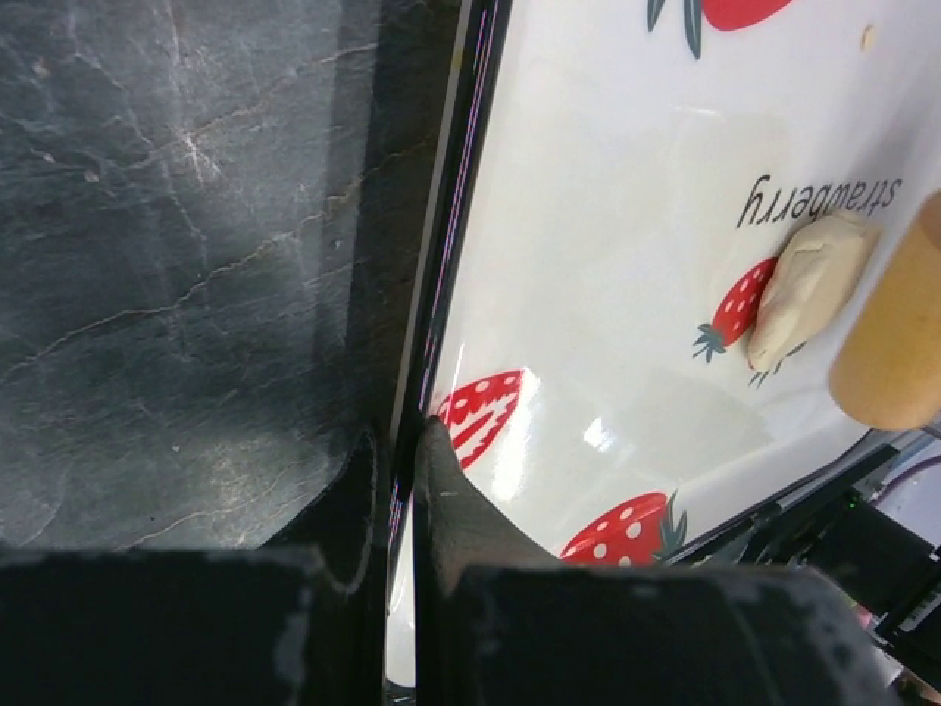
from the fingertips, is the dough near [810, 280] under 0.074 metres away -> no
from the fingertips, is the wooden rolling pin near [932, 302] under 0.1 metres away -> no
